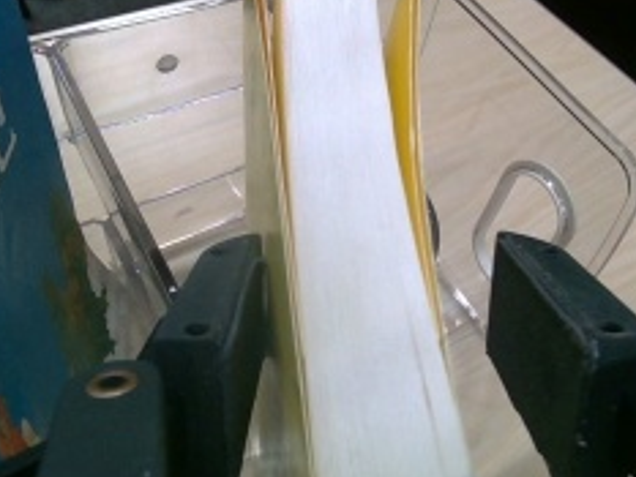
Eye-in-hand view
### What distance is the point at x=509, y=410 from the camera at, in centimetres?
The camera is 30.2 cm from the point at x=509, y=410.

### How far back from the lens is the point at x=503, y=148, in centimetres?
25.8 cm or so.

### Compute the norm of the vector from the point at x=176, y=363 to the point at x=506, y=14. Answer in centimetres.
Somewhere around 51.2 cm.

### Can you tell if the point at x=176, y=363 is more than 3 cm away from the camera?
yes

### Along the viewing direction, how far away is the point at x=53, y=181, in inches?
8.6 in.

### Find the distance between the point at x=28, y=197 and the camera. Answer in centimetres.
About 19.3 cm.

